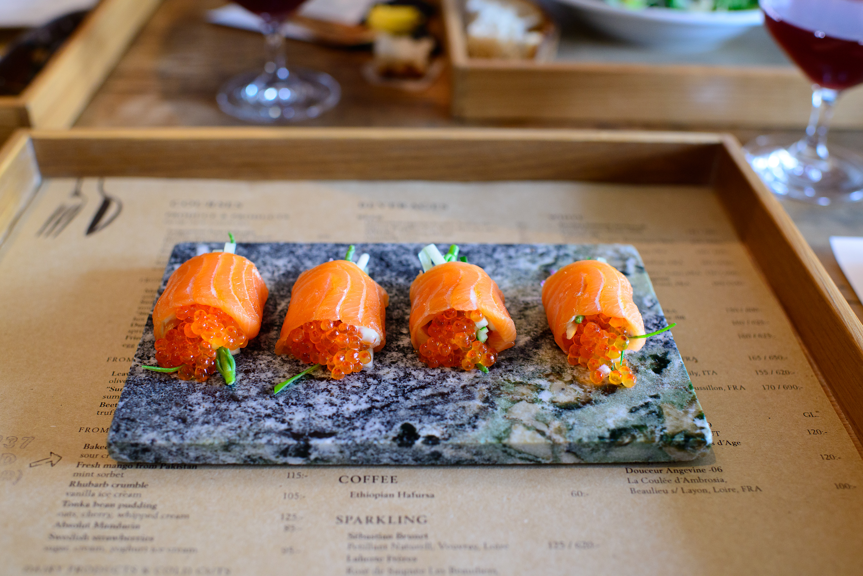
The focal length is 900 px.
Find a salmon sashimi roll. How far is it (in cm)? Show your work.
Pixel: (208, 315)
Edge pixels: (177, 371), (241, 256)
Size in the image = sqrt((241 - 177)**2 + (371 - 256)**2) = 132 px
Actual size ~ 4.8 cm
Depth = focal length * actual size / size in the image = 900 * 4.8 / 132 = 32.7 cm
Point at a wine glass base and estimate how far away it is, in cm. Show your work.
Pixel: (279, 96)
Edge pixels: (216, 100), (341, 92)
Size in the image = sqrt((341 - 216)**2 + (100 - 92)**2) = 125 px
Actual size ~ 7.1 cm
Depth = focal length * actual size / size in the image = 900 * 7.1 / 125 = 51.1 cm
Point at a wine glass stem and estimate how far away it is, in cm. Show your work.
Pixel: (819, 123)
Edge pixels: (813, 158), (825, 88)
Size in the image = sqrt((825 - 813)**2 + (158 - 88)**2) = 71 px
Actual size ~ 3.7 cm
Depth = focal length * actual size / size in the image = 900 * 3.7 / 71 = 46.9 cm
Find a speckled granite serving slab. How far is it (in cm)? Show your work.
Pixel: (414, 390)
Edge pixels: (125, 390), (686, 377)
Size in the image = sqrt((686 - 125)**2 + (390 - 377)**2) = 561 px
Actual size ~ 19.7 cm
Depth = focal length * actual size / size in the image = 900 * 19.7 / 561 = 31.6 cm
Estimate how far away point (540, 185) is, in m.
0.45
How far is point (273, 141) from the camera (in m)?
0.43
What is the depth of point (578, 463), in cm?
31.3
